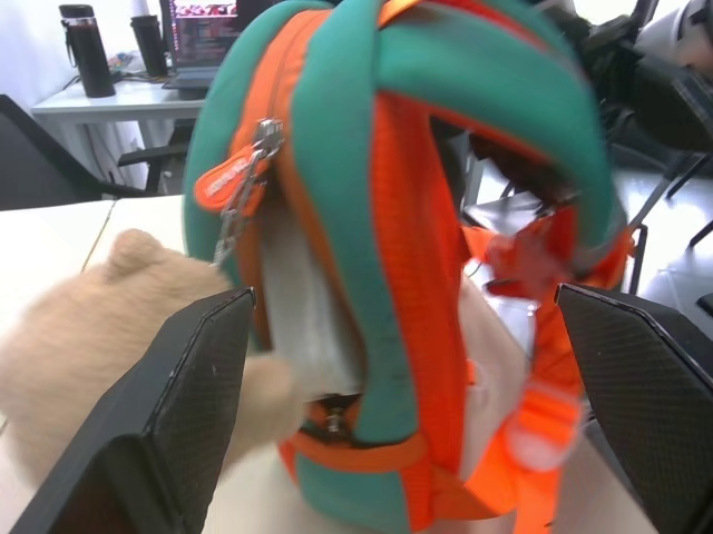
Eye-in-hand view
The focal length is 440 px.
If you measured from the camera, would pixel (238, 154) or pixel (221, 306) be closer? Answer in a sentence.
It's pixel (221, 306).

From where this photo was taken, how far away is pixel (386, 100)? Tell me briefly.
Somewhere near 13.2 cm.

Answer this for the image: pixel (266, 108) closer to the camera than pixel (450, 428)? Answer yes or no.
yes

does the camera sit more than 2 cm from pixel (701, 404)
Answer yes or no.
yes

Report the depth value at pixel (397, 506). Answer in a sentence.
Pixel (397, 506) sits about 19.6 cm away.

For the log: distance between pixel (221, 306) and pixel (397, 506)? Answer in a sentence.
They're about 15.7 cm apart.

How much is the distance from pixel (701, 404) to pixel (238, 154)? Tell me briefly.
About 13.5 cm apart.

